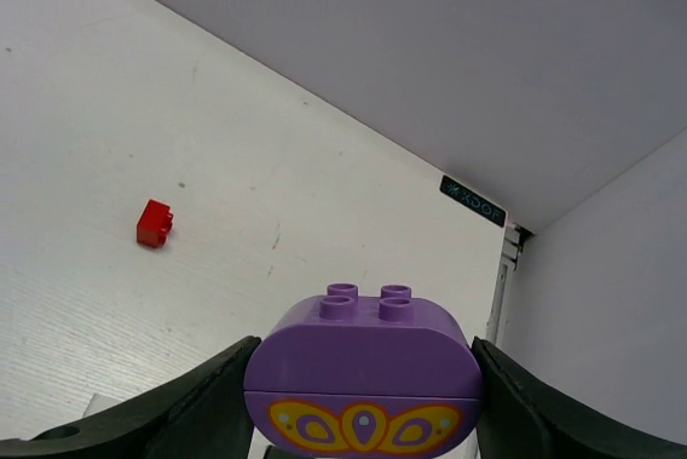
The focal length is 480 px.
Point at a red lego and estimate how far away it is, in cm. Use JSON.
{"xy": [154, 225], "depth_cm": 43.1}
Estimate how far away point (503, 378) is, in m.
0.11
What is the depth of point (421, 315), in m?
0.13
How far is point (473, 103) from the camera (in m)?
0.57
